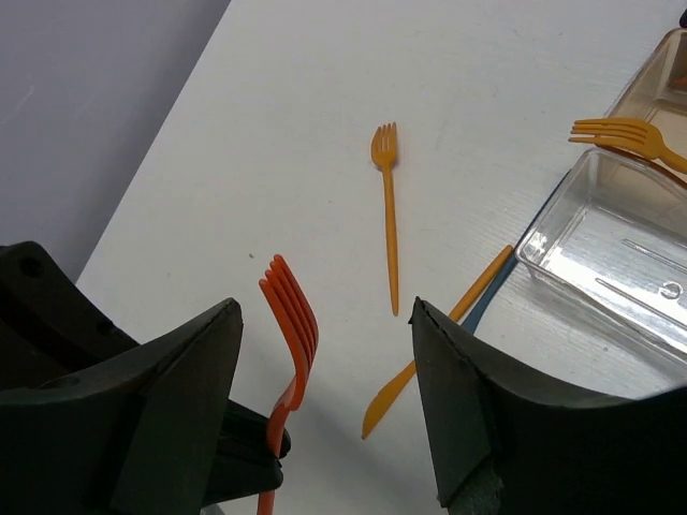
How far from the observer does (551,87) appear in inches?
12.97

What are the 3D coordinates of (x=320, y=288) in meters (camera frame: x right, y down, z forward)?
(-0.021, 0.022, 0.385)

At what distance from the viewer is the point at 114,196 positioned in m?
0.597

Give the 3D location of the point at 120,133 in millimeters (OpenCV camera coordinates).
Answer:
(-303, -177, 566)

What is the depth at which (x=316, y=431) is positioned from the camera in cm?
35.5

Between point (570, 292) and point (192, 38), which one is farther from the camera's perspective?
point (192, 38)

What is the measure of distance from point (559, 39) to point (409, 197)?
17.3 cm

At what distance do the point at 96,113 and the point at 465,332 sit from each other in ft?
1.925

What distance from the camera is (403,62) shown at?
40.0cm

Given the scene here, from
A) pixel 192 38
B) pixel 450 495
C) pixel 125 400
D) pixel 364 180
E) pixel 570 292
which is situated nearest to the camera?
pixel 125 400

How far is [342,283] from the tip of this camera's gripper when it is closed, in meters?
0.226

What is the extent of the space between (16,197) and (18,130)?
0.083m

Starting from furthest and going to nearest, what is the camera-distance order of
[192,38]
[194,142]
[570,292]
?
1. [192,38]
2. [194,142]
3. [570,292]

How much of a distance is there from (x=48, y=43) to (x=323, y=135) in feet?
1.099

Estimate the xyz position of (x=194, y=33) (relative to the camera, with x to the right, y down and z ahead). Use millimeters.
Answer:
(-206, -318, 575)

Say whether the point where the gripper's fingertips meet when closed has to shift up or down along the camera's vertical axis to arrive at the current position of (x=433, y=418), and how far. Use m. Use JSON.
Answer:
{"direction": "down", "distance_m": 0.026}

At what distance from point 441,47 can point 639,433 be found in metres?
0.410

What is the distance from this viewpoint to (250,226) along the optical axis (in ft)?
1.451

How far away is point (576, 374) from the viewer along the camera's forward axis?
0.278 m

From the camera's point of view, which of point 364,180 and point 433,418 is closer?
point 433,418

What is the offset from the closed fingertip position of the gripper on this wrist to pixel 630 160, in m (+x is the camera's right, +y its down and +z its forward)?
(0.169, -0.075, 0.086)

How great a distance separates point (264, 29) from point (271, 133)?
15.0 cm

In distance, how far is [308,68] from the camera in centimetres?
45.6

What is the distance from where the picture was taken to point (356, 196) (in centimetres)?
38.9

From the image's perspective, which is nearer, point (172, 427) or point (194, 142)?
point (172, 427)

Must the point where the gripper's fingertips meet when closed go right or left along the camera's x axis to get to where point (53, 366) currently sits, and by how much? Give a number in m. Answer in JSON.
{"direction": "left", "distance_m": 0.088}

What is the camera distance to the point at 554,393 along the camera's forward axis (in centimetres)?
7.0
